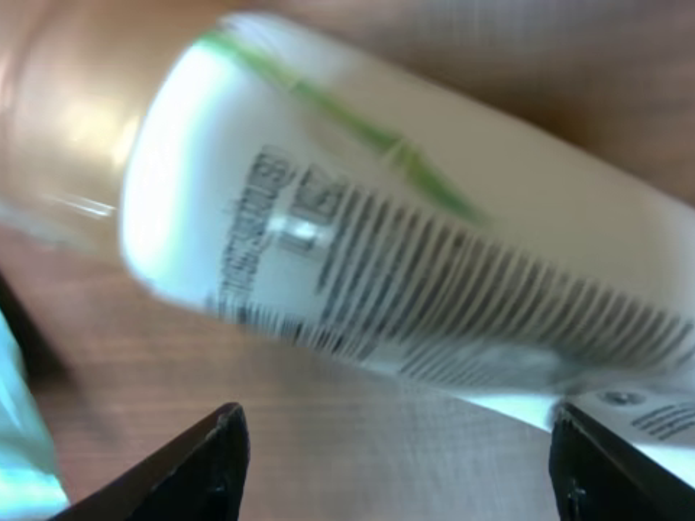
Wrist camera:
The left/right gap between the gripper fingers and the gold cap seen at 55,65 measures 7.5 centimetres left.
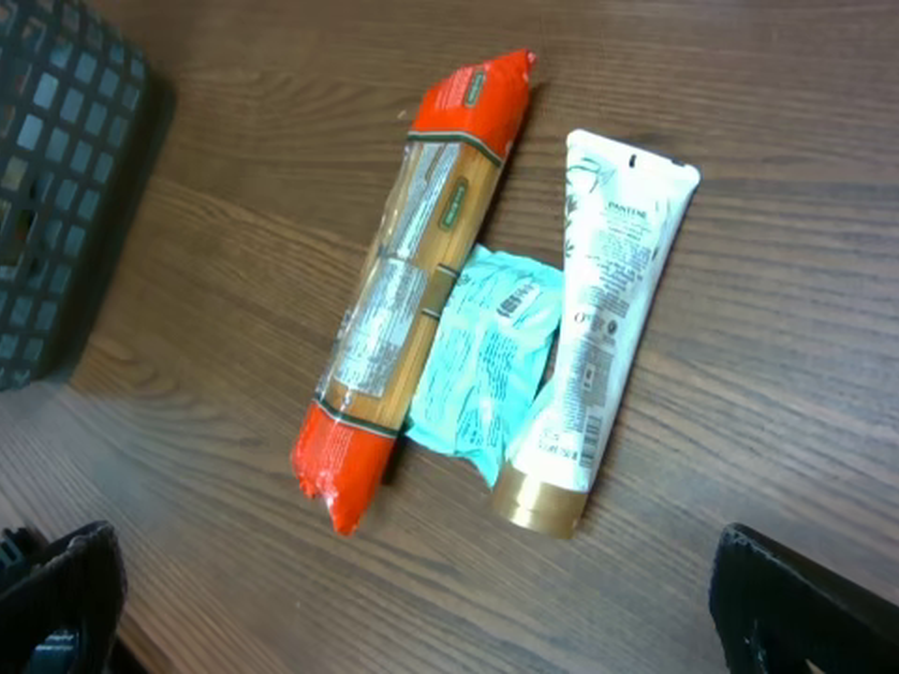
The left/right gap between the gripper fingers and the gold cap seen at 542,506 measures 6.3 centimetres right.
